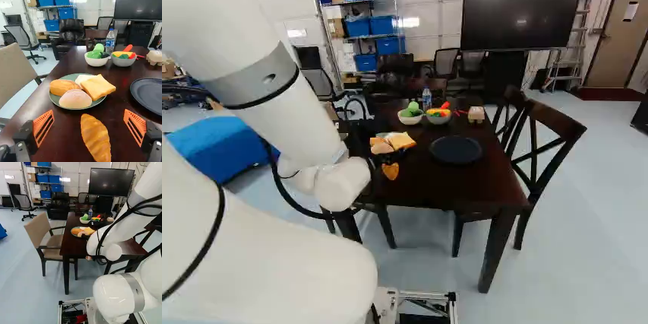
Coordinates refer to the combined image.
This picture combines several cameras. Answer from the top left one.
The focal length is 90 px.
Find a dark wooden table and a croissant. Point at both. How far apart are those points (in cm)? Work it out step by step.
Dark wooden table: at (59, 153), depth ≈ 22.2 cm
Croissant: at (96, 141), depth ≈ 20.6 cm
Difference in the image plane ≈ 9.8 cm
Depth difference = 22.2 - 20.6 = 1.6 cm
Total distance = √(difference in the image plane² + depth difference²) = √(9.8² + 1.6²) = 9.9 cm
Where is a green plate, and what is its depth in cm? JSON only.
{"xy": [71, 77], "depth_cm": 48.3}
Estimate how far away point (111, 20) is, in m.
2.425
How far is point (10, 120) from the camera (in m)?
0.293
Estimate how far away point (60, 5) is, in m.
2.291
